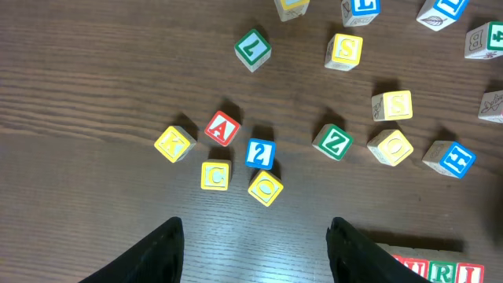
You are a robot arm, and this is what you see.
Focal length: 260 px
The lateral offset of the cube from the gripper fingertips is 0.033 m left.
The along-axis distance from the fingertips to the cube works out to 0.185 m.
